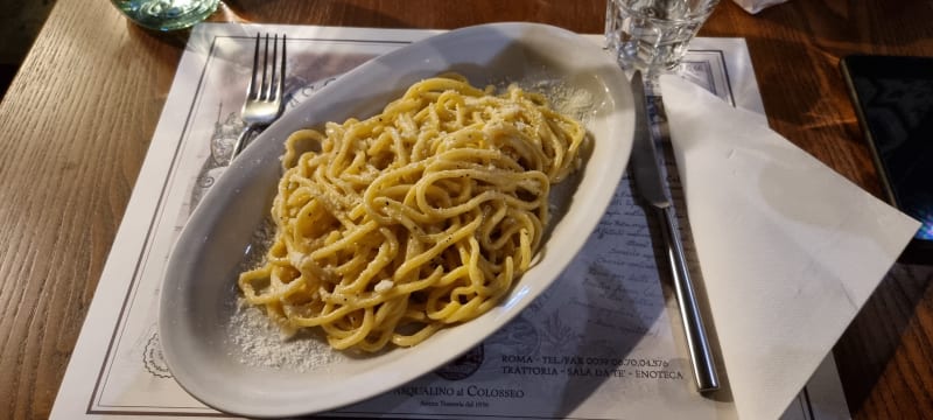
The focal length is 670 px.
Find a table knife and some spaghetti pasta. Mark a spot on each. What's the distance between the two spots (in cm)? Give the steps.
Table knife: pixel (671, 239), depth ~ 40.5 cm
Spaghetti pasta: pixel (411, 212), depth ~ 38.1 cm
Offset across the image ~ 15.6 cm
Depth offset = 40.5 - 38.1 = 2.4 cm
Distance = sqrt(offset across the image**2 + depth offset**2) = sqrt(15.6**2 + 2.4**2) = 15.8 cm
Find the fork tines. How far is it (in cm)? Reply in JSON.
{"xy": [268, 70], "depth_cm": 50.8}
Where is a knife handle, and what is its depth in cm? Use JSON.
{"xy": [689, 306], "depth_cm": 37.8}
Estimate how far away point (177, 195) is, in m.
0.432
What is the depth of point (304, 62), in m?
0.517
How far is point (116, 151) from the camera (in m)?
0.455
